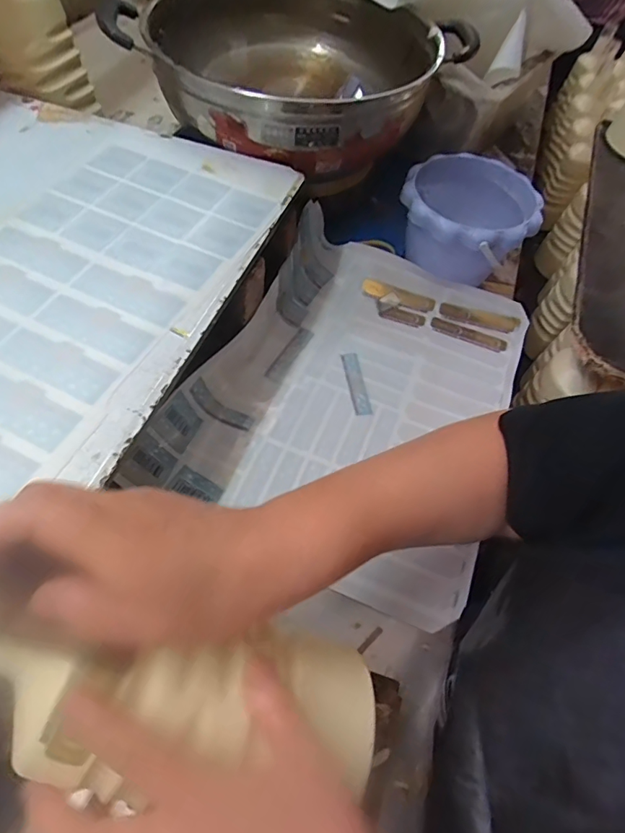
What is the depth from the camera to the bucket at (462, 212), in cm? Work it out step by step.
Opposite edges: (400, 200), (543, 200)
Actual span parallel to the image plane ~ 18.0 cm
Span in pixels = 543 - 400 = 143 px
Focal length ~ 480 px
Depth = focal length * actual span / span in pixels = 480 * 18.0 / 143 = 60.4 cm
